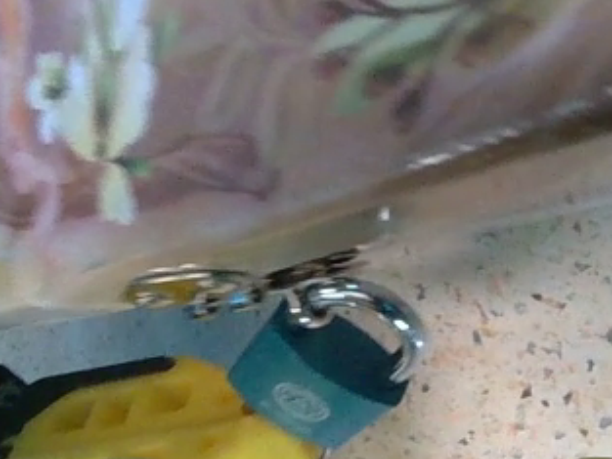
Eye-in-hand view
The point at [0, 374] to the padlock at [313, 372], how far?
A: 59mm B: 126mm
B
The point at [311, 338] to the point at [130, 151], how far?
A: 50mm B: 26mm C: 13mm D: 7mm
A
From the camera's viewpoint, is the padlock at [313, 372] closer in than the point at [8, 424]?
A: No B: Yes
B
Which of the point at [464, 395] and the point at [130, 151] is at the front, depth-wise?
A: the point at [464, 395] B: the point at [130, 151]
B
Could you check if the point at [0, 374] is closer to the camera than 100mm?
A: Yes B: No
B
The point at [262, 415]: more than 300mm from the lens or not?
A: No B: Yes
A
